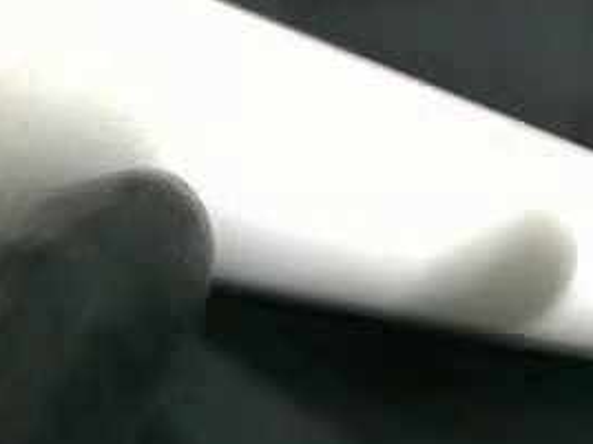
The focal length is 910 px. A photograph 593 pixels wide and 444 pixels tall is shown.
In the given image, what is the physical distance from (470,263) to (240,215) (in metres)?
0.032

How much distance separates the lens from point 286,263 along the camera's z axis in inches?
4.43

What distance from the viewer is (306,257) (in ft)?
0.368

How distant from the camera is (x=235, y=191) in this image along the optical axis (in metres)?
0.107

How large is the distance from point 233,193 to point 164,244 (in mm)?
24

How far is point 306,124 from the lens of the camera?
109 millimetres

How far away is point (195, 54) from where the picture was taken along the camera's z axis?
0.335ft

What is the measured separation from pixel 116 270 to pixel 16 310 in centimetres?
1.0

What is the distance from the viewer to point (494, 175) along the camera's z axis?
0.393ft

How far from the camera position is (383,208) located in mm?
113

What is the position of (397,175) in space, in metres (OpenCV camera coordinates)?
(0.013, -0.006, 0.113)

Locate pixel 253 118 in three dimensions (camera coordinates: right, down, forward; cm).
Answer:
(-0.5, -1.2, 10.6)

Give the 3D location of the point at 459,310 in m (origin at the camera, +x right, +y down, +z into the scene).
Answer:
(0.022, 0.012, 0.121)

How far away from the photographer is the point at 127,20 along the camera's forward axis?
9.8cm

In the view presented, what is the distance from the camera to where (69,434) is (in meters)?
0.067
